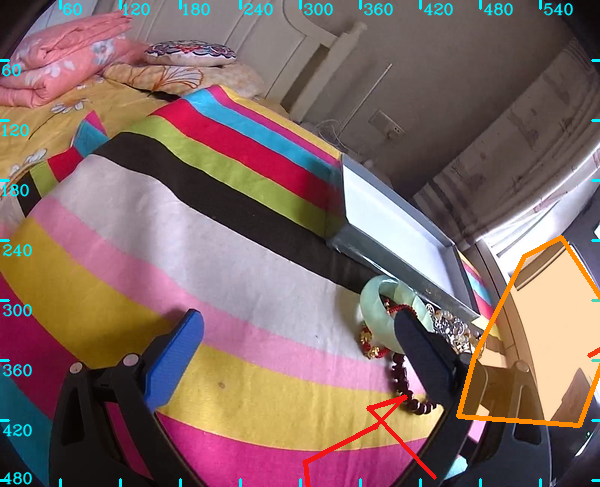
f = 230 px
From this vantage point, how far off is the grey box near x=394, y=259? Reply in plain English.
As far as I can tell, the grey box near x=394, y=259 is 20.5 centimetres from the camera.

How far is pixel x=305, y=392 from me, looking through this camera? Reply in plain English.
The range from the camera to pixel x=305, y=392 is 11.8 centimetres.

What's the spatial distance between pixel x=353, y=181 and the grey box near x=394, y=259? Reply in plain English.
In the real scene, pixel x=353, y=181 and the grey box near x=394, y=259 are separated by 16.1 centimetres, point to point.

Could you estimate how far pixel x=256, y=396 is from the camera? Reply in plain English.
The depth of pixel x=256, y=396 is 10.3 centimetres.

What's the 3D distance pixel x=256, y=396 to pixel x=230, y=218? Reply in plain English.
Pixel x=256, y=396 and pixel x=230, y=218 are 12.5 centimetres apart.

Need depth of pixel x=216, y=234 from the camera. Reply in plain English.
Seen from the camera, pixel x=216, y=234 lies at a depth of 15.3 centimetres.

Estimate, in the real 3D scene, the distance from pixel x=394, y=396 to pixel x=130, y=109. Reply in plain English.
The straight-line distance between pixel x=394, y=396 and pixel x=130, y=109 is 77.5 centimetres.

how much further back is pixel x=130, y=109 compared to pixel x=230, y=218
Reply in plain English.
With pixel x=230, y=218 set to zero depth, pixel x=130, y=109 sits at 24.8 centimetres.

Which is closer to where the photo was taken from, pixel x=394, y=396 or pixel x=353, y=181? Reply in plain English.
Looking at pixel x=394, y=396 and pixel x=353, y=181, the camera sits closer to pixel x=394, y=396.

